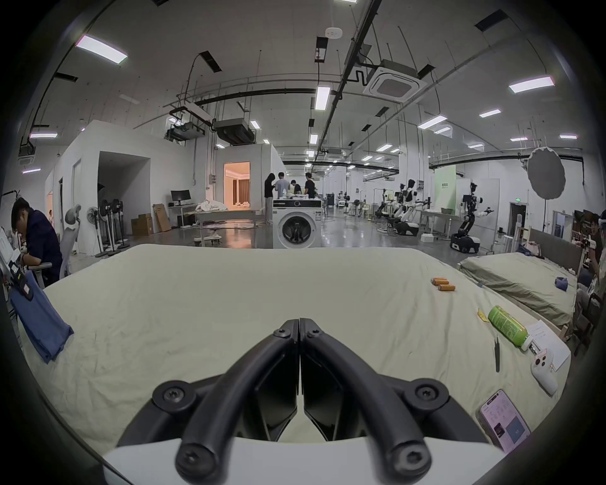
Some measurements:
At what distance from the camera does the spot at pixel x=400, y=249 appear?
Close to 1.03 metres.

At what distance from the camera does the spot at pixel x=411, y=355 appear?
Close to 0.27 metres.

At what distance from the camera does the spot at pixel x=176, y=189 appear?
Close to 5.18 metres.

At what distance from the camera does the spot at pixel x=389, y=308 appear?
Close to 0.45 metres.

At what distance from the camera does the spot at pixel x=154, y=201 appear?
Close to 4.19 metres.

